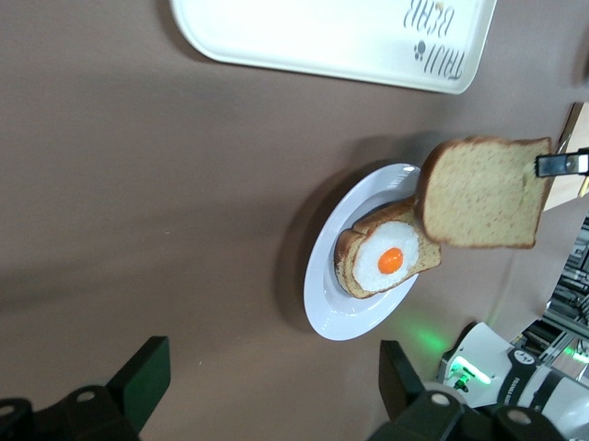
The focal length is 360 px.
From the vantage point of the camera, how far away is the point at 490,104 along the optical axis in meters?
0.515

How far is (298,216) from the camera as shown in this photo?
357 mm

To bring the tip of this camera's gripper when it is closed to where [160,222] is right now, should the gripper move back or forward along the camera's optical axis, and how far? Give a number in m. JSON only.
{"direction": "forward", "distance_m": 0.106}

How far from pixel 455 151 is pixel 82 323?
356mm

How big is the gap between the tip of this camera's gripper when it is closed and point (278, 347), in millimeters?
262

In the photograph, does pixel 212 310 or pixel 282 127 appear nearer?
pixel 282 127

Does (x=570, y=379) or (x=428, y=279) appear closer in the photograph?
(x=428, y=279)

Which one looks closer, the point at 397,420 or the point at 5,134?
the point at 397,420

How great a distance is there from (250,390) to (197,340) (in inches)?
4.73

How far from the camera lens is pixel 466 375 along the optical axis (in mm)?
774

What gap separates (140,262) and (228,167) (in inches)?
3.95

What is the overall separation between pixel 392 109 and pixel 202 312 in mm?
287

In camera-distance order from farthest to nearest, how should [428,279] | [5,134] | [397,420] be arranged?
[428,279] > [5,134] > [397,420]

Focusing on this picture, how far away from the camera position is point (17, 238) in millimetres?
216

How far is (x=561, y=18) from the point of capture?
21.93 inches

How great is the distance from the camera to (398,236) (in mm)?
404

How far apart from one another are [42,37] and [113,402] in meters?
0.196

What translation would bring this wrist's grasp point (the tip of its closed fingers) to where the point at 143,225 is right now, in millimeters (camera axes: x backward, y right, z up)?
(-98, -103, 62)

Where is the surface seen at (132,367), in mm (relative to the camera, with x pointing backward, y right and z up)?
(-123, -57, -50)

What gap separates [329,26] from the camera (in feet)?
0.975

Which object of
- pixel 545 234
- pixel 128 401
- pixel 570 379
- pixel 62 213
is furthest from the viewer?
pixel 545 234

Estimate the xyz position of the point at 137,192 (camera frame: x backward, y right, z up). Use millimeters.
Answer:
(-251, -113, 23)

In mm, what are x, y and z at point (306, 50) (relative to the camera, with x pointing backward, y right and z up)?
(-292, 7, 143)

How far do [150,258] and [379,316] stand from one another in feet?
1.007

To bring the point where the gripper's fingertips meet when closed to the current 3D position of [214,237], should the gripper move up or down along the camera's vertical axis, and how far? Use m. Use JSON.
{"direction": "up", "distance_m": 0.051}

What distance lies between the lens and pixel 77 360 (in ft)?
0.879

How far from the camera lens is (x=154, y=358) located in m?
0.135
